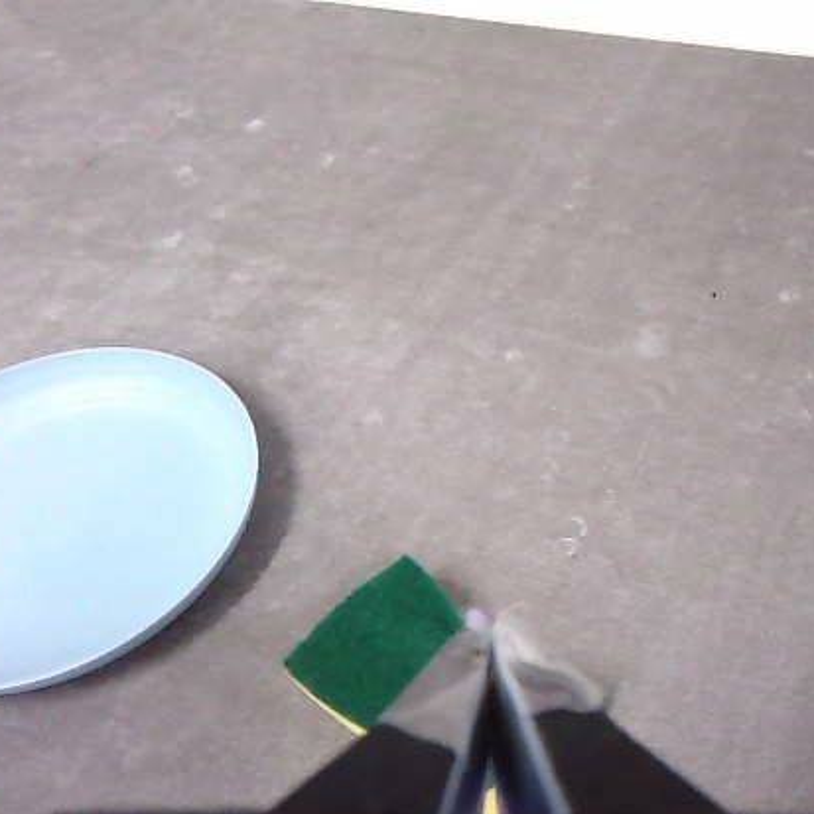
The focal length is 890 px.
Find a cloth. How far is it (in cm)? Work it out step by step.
Pixel: (371, 645)
Edges: (318, 702), (438, 582)
Apparent span = sqrt((438 - 318)^2 + (702 - 582)^2) = 170 px
True span ≈ 6.6 cm
Depth = focal length * true span / apparent span = 890 * 6.6 / 170 = 34.6 cm
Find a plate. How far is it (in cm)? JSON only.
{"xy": [44, 515], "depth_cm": 44.2}
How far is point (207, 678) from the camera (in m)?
0.384
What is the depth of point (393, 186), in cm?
61.2
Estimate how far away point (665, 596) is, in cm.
39.4
